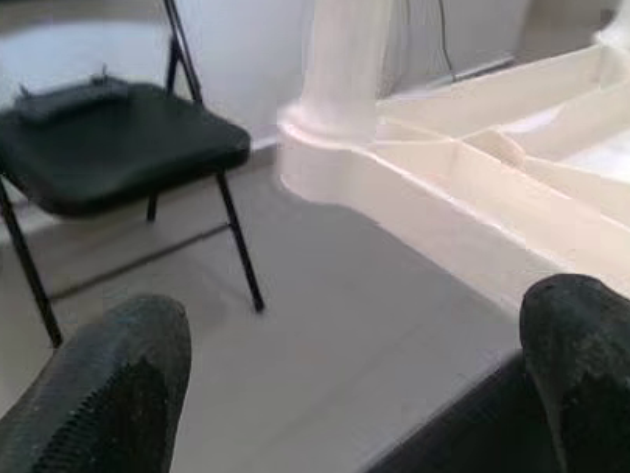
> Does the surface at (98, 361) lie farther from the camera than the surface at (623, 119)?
no
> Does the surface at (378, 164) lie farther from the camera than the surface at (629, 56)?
no
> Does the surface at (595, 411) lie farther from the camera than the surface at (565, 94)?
no
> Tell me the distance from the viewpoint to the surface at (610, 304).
8.4cm
